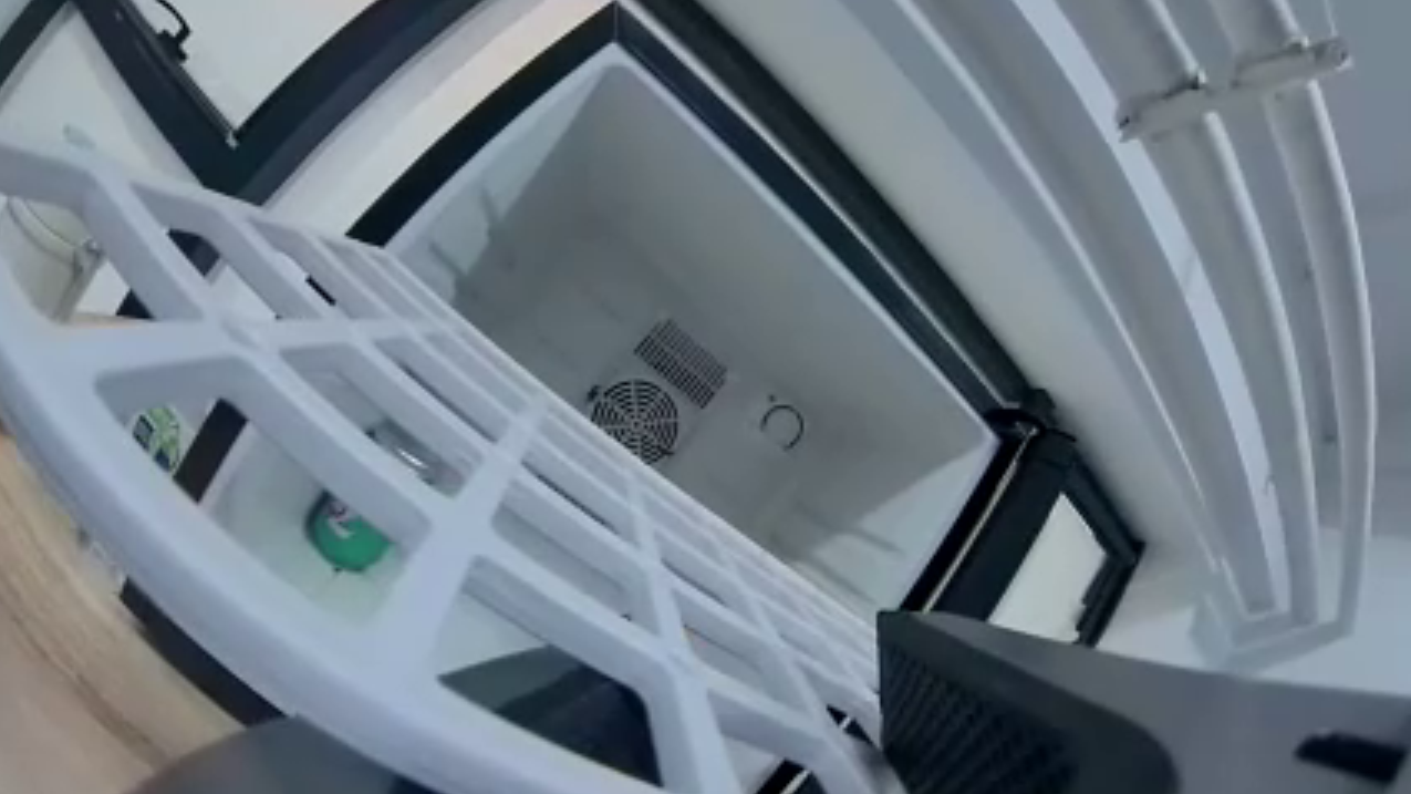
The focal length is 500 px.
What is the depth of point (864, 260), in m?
0.305
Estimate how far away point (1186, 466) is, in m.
1.212
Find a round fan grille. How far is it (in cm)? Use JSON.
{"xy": [632, 410], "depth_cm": 43.7}
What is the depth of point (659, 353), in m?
0.459
